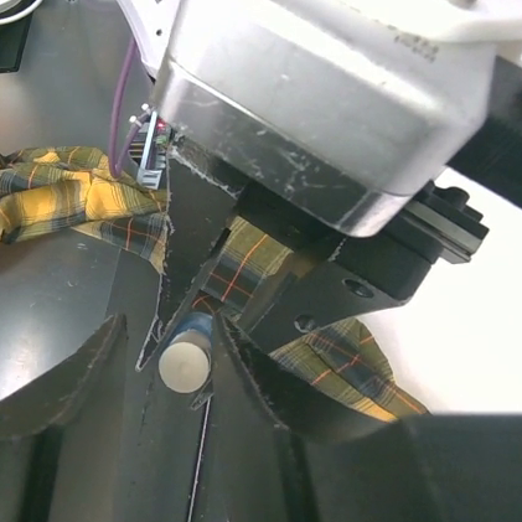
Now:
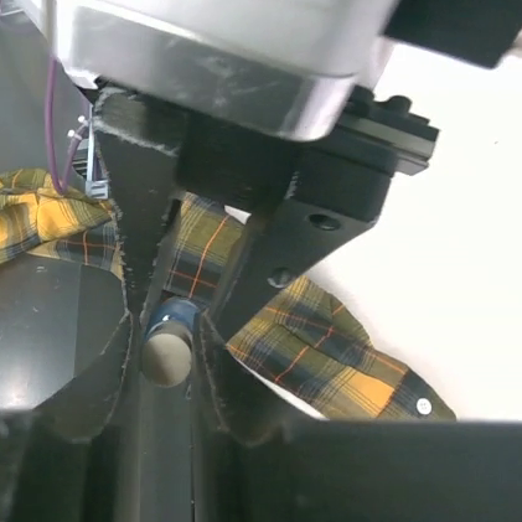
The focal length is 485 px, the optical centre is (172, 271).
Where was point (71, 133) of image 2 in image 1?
[132, 119]
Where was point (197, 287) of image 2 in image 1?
[231, 291]
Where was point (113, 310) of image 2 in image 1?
[146, 300]
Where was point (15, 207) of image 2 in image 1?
[68, 182]
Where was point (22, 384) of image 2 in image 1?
[46, 353]
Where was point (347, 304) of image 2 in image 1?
[377, 336]
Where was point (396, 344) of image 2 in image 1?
[417, 383]
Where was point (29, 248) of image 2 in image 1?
[74, 224]
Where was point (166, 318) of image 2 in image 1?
moved
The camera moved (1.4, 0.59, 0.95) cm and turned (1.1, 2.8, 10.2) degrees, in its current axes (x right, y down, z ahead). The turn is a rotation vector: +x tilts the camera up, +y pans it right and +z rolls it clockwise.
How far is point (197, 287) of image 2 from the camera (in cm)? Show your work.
Same point in image 1: (231, 291)
Lens distortion: small
Corrected for the turn = (231, 291) rotated by (-1.1, -2.8, -10.2) degrees = (211, 292)
Parallax in x = 211 - 197 = 14 px
Pixels from centre = 211 - 172 = 39 px
Depth = (focal length * move right - pixels from centre * move ahead) / parallax = (485 * 1.4 - 39 * 0.95) / 14 = (679 - 37.05) / 14 = 641.95 / 14 = 45.9 cm
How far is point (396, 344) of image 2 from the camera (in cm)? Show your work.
Same point in image 1: (417, 383)
Lens distortion: small
Corrected for the turn = (417, 383) rotated by (-1.1, -2.8, -10.2) degrees = (405, 348)
Parallax in x = 405 - 396 = 9 px, too small to triangulate
Depth ≈ 44.0 cm
